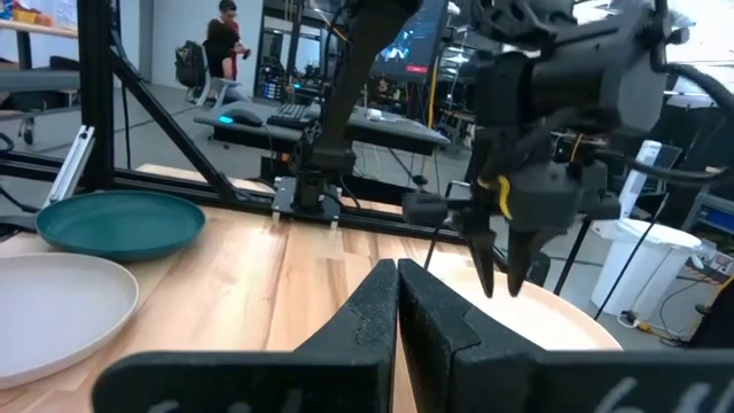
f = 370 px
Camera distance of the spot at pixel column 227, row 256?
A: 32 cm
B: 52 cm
B

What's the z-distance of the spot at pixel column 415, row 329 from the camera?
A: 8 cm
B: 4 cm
A

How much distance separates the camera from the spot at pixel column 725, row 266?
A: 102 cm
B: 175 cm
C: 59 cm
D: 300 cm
D

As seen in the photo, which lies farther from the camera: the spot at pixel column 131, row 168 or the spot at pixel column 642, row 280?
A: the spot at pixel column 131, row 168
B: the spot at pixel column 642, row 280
B

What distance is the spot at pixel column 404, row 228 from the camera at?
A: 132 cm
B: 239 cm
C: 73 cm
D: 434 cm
C

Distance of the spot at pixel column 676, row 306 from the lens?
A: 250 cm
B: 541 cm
A

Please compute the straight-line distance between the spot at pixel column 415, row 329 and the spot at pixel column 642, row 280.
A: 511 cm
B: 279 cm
B

